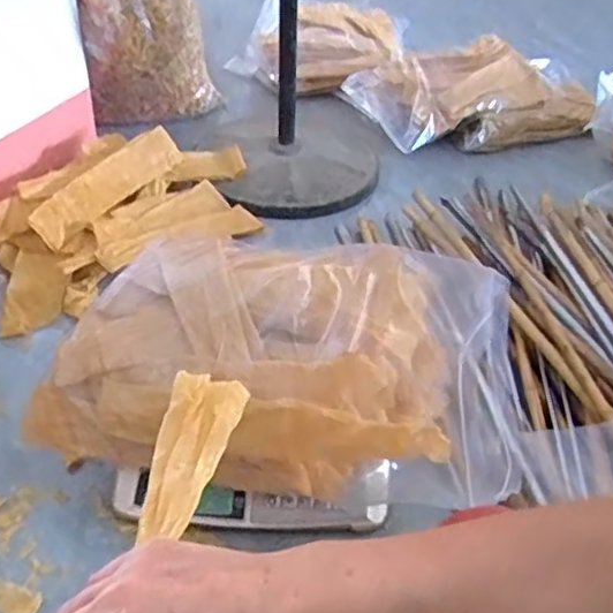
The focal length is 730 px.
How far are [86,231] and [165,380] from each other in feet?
1.749

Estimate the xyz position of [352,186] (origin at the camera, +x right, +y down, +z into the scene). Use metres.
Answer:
(0.091, -0.240, 1.438)

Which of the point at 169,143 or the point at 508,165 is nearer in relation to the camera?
the point at 169,143

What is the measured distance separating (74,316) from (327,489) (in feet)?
1.929

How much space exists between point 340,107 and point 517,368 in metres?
0.847

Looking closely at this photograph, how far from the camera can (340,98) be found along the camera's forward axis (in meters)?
1.676

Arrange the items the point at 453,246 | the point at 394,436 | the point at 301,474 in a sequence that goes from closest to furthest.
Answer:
1. the point at 394,436
2. the point at 301,474
3. the point at 453,246

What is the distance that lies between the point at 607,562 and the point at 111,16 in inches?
50.46

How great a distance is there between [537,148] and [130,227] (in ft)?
3.011

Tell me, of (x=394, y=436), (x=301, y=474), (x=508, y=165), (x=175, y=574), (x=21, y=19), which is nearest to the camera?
(x=175, y=574)

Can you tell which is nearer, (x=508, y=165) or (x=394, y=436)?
(x=394, y=436)

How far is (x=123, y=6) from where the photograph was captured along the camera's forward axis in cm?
132.0

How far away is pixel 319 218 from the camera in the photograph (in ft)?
4.478

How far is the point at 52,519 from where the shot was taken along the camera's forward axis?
35.88 inches

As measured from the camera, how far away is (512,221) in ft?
4.385

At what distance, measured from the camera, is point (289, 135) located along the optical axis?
1.498m

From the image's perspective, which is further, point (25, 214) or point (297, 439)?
point (25, 214)

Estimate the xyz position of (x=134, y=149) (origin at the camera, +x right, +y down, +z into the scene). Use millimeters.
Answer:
(-327, -300, 1391)

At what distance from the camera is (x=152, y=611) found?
0.319 metres

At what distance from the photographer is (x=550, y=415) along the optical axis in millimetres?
996

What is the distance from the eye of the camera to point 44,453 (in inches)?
38.62

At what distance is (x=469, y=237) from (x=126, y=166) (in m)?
0.652

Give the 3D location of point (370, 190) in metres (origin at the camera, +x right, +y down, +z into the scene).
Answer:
(0.126, -0.228, 1.414)
